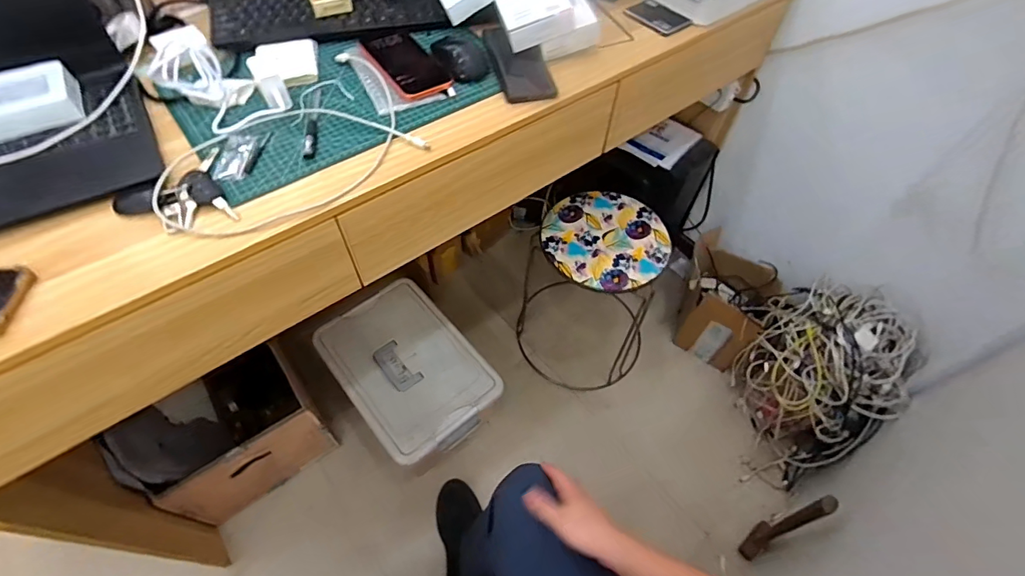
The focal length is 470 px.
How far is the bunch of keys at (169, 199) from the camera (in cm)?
52.9
